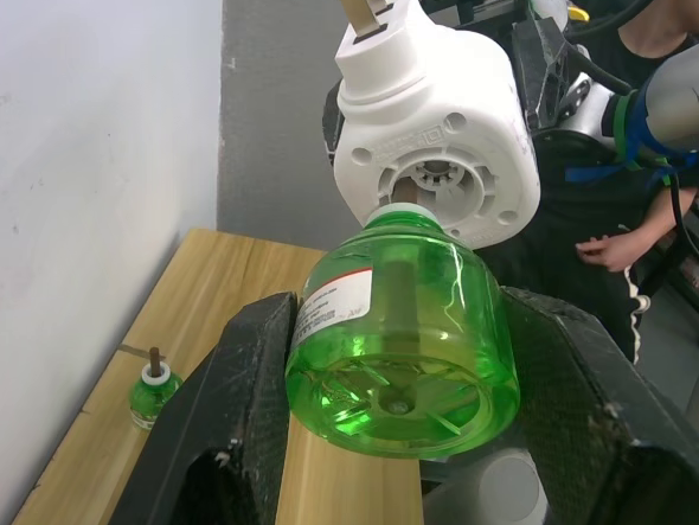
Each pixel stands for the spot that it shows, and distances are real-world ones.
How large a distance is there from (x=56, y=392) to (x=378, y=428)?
0.351m

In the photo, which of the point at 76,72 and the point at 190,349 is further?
the point at 190,349

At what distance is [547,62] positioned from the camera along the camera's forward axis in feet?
0.478

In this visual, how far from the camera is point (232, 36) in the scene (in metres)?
0.641

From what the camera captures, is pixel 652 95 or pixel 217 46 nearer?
pixel 652 95

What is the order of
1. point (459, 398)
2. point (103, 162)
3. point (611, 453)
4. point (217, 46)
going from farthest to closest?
1. point (217, 46)
2. point (103, 162)
3. point (459, 398)
4. point (611, 453)

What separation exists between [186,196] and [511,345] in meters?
0.577

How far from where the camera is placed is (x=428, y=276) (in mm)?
84

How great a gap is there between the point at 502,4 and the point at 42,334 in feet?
1.133

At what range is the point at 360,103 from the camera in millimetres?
113

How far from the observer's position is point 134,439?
376 mm

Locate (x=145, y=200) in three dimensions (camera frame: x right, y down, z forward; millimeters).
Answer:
(-205, -62, 468)

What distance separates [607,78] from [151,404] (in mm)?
404

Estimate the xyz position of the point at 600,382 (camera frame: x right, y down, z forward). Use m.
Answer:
(0.034, 0.016, 0.061)

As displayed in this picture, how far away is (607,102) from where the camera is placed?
0.275m

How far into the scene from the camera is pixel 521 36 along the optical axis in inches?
6.38

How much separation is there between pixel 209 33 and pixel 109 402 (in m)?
0.460

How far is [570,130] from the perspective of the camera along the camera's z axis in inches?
10.92

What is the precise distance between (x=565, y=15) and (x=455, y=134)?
0.184 metres

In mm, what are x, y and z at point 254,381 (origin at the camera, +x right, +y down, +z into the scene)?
(-13, 17, 66)

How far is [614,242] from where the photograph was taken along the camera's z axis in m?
0.978

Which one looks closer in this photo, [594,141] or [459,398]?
[459,398]

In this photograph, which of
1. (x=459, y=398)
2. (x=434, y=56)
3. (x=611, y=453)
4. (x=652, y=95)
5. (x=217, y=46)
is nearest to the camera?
(x=611, y=453)
